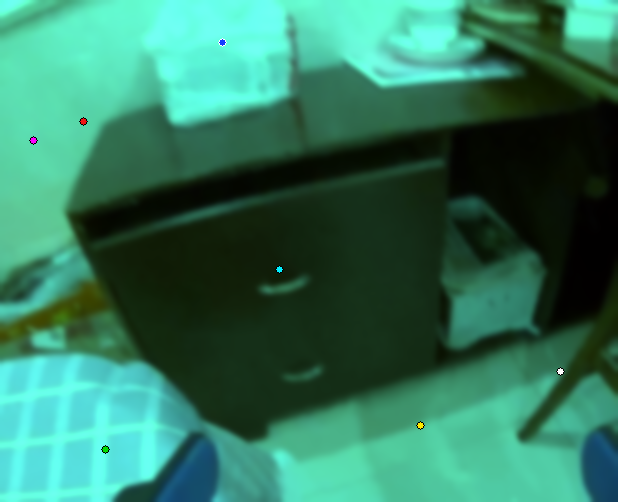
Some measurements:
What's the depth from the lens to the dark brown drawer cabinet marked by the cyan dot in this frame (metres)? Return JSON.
{"result_m": 0.748}

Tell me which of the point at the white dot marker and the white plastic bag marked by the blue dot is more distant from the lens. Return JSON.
{"result": "point at the white dot marker"}

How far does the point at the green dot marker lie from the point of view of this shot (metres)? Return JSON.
{"result_m": 0.240}

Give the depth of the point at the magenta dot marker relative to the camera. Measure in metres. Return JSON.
{"result_m": 0.925}

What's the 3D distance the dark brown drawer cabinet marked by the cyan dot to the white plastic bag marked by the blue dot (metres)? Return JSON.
{"result_m": 0.388}

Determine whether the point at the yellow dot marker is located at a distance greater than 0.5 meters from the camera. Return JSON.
{"result": true}

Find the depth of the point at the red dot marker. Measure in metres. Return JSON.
{"result_m": 0.937}

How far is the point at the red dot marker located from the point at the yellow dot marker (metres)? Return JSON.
{"result_m": 1.006}

